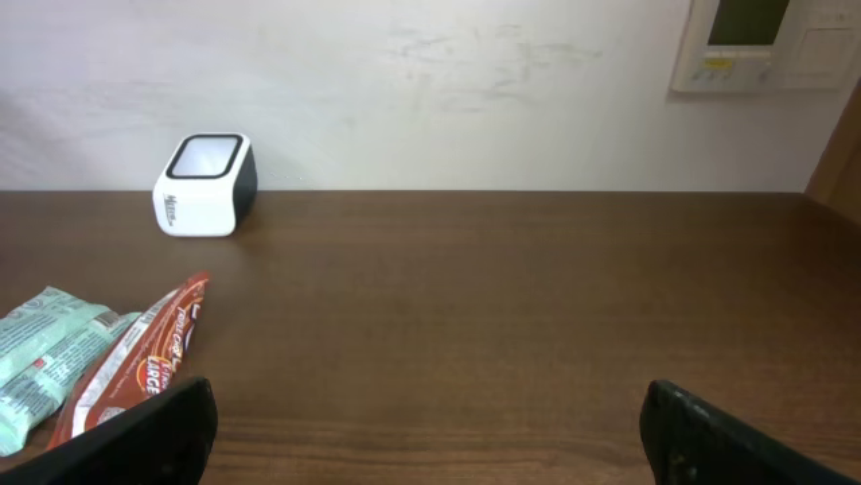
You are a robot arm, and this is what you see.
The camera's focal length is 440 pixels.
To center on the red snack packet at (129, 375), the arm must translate left.
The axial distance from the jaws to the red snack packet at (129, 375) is 159 mm.
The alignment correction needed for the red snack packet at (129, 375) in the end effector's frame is 205 mm left and 137 mm down.
